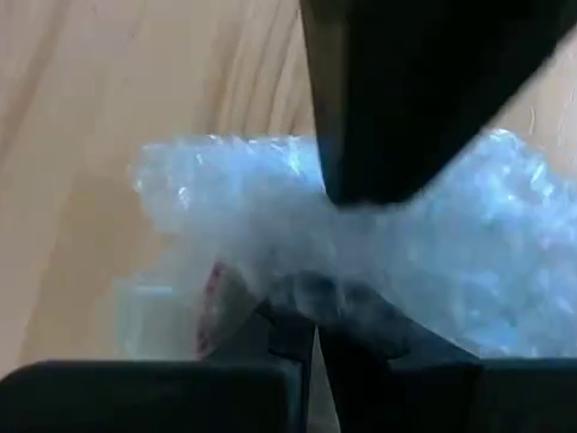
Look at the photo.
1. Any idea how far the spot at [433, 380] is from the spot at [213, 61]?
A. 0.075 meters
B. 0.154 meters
B.
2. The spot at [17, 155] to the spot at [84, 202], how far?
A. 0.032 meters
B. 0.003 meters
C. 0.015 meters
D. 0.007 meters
A.
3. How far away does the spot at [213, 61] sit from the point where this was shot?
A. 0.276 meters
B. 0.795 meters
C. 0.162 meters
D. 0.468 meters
C.
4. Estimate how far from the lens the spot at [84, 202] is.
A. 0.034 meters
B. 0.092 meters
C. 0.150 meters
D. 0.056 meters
C.
